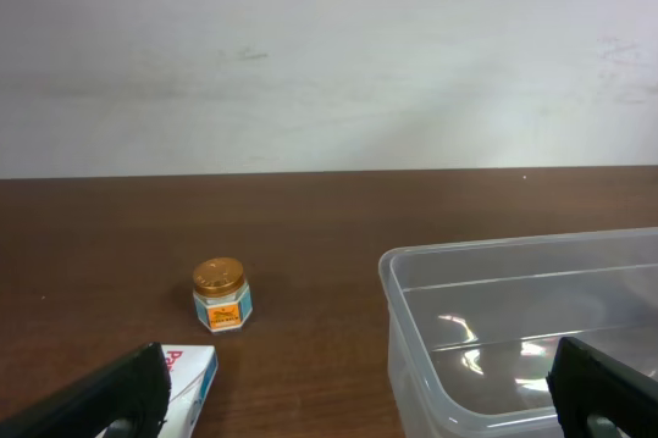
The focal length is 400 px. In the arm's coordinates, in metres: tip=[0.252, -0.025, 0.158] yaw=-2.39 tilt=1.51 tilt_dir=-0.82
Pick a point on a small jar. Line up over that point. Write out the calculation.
Small jar: pixel (222, 292)
Spot straight below the gripper: below the image
Offset right in the image ≈ -0.103 m
Offset up in the image ≈ 0.172 m
Image right, in the arm's axes = (cos(yaw), sin(yaw)) = (cos(-2.39), sin(-2.39)) = (-0.731, -0.683)
Image up, in the arm's axes = (-sin(yaw), cos(yaw)) = (0.683, -0.731)
Move = offset right × image right + offset up × image up = -0.103 × (-0.731, -0.683) + 0.172 × (0.683, -0.731) = (0.193, -0.055) m
Target = tip + move = (0.252, -0.025) + (0.193, -0.055) = (0.445, -0.080) m
Distance to move = √(0.193² + (-0.055)²) = 0.201 m
Already lined up (within 0.02 m)? 0.201 ≥ 0.02, so no
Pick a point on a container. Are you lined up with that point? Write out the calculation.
Container: pixel (488, 298)
Spot straight below the gripper: below the image
Offset right in the image ≈ 0.098 m
Offset up in the image ≈ 0.164 m
Image right, in the arm's axes = (cos(yaw), sin(yaw)) = (cos(-2.39), sin(-2.39)) = (-0.731, -0.683)
Image up, in the arm's axes = (-sin(yaw), cos(yaw)) = (0.683, -0.731)
Move = offset right × image right + offset up × image up = 0.098 × (-0.731, -0.683) + 0.164 × (0.683, -0.731) = (0.040, -0.187) m
Target = tip + move = (0.252, -0.025) + (0.040, -0.187) = (0.292, -0.212) m
Distance to move = √(0.040² + (-0.187)²) = 0.191 m
Lined up (within 0.02 m)? 0.191 ≥ 0.02, so no
